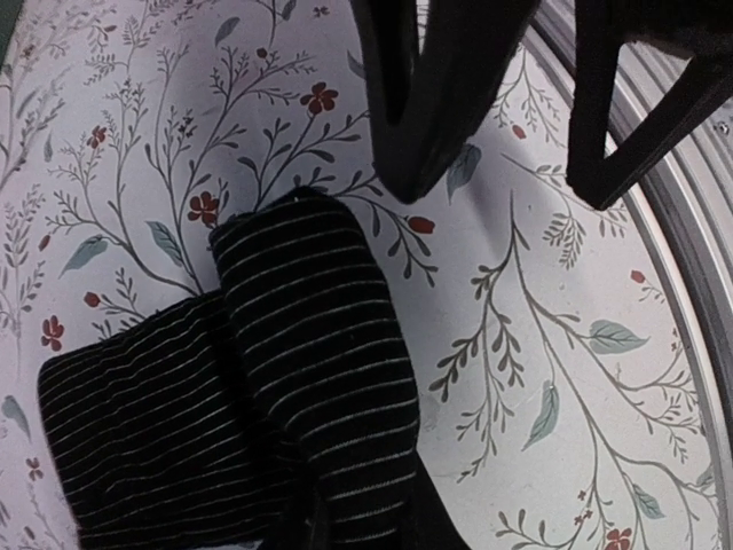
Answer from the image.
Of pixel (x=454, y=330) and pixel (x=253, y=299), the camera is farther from pixel (x=454, y=330).
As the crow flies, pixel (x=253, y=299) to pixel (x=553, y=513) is 5.5 inches.
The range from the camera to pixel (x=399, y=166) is 2.9 inches.
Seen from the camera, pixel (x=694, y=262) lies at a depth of 6.4 inches.
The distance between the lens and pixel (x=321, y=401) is 3.1 inches.
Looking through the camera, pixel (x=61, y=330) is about 5.6 inches away.
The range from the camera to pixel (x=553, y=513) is 4.8 inches.
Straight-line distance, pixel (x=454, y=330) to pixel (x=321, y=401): 3.1 inches.
